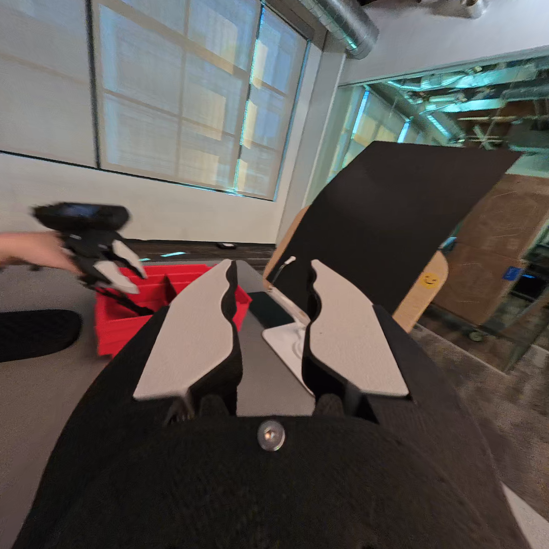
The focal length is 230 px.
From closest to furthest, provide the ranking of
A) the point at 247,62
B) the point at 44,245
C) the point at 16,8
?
1. the point at 44,245
2. the point at 16,8
3. the point at 247,62

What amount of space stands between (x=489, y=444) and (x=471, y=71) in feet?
11.779

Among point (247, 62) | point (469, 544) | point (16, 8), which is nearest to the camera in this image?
point (469, 544)

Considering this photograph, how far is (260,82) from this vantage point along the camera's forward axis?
2879 millimetres

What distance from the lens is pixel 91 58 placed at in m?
2.021

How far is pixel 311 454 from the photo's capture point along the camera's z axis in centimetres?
4.7

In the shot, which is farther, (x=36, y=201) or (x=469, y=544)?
(x=36, y=201)

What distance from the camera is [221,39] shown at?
2.479 meters

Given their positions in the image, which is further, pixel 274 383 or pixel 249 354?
pixel 249 354

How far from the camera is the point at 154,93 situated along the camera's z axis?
235.7 cm

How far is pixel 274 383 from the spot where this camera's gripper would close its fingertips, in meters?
0.398

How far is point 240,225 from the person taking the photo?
350.5cm

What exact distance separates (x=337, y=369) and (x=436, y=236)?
0.387 metres

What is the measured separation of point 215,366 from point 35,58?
3146 mm

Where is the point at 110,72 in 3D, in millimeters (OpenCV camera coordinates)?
(-1509, -1863, 2124)

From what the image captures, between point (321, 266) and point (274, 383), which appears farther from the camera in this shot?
point (274, 383)

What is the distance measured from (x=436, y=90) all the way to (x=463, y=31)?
5.049ft

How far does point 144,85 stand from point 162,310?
10.373ft

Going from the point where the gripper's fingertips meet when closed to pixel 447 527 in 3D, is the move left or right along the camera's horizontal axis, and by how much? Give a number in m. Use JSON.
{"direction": "right", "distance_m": 0.030}

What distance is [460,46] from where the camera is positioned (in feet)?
6.780

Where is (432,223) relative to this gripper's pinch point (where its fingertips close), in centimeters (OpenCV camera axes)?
(26.0, -7.7, 23.2)

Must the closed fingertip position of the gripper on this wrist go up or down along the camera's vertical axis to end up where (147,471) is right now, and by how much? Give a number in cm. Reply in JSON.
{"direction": "down", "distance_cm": 4.5}

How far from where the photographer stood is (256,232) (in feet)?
12.257

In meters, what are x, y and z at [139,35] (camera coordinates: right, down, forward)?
(-1.248, -2.208, 2.123)

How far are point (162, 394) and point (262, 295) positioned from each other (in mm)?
731

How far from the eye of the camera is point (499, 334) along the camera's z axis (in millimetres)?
2627

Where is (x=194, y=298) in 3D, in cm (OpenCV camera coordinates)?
(-3.4, 1.0, 9.7)
